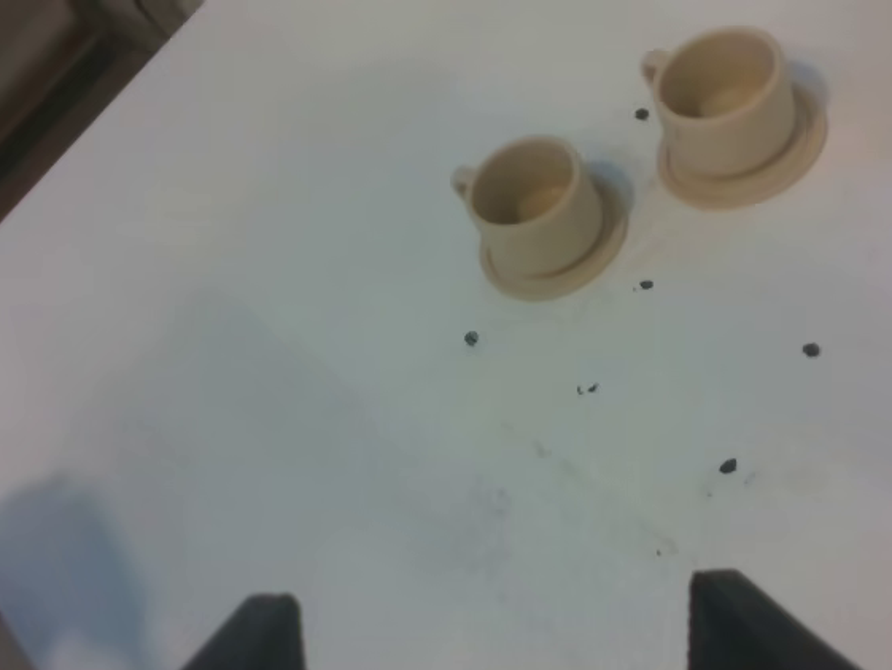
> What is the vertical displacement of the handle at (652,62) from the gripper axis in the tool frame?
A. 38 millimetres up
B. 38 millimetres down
A. 38 millimetres up
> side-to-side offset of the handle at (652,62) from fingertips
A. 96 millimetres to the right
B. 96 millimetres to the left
A. 96 millimetres to the right
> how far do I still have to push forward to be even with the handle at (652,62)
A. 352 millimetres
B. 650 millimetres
A. 352 millimetres
